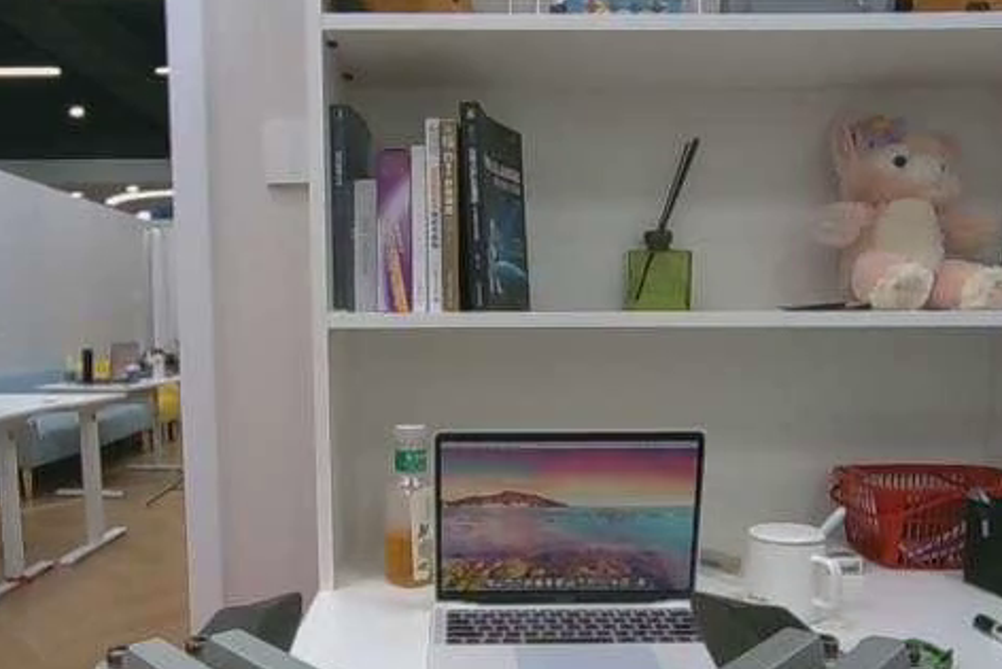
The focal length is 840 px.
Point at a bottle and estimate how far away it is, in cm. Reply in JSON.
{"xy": [406, 495], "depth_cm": 105.0}
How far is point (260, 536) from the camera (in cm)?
129.3
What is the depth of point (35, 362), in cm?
576.7
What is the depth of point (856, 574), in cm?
109.5
